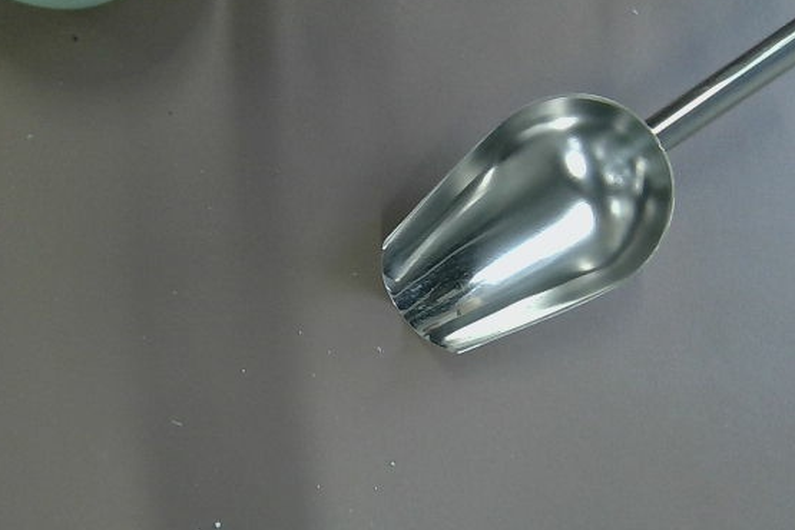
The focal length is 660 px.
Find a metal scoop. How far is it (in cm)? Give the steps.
Location: (539, 225)
Endpoints: (562, 96), (668, 224)
Apparent size = sqrt((668 - 562)^2 + (224 - 96)^2) = 166 px
Physical size ≈ 8.0 cm
Depth = focal length * physical size / apparent size = 660 * 8.0 / 166 = 31.8 cm
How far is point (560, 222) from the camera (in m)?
0.330
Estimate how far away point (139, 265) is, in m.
0.362
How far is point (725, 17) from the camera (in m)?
0.351
